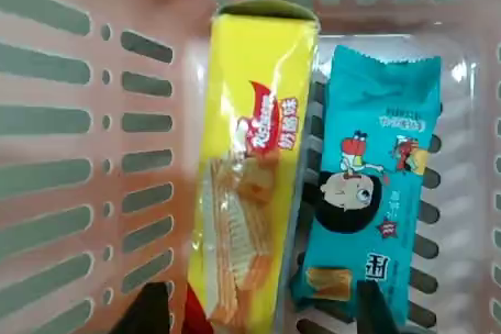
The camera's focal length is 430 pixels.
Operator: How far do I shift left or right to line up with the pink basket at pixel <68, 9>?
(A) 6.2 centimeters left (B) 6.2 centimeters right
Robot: A
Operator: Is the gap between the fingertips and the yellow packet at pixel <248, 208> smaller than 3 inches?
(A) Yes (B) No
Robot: A
